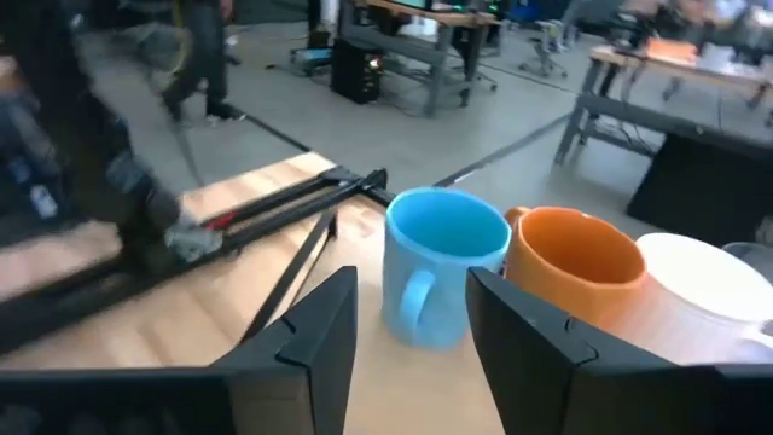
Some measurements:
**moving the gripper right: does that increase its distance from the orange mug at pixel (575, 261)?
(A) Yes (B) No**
(B) No

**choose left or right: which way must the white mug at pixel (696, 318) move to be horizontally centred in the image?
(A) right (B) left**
(B) left

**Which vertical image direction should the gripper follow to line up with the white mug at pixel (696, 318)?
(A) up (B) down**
(B) down

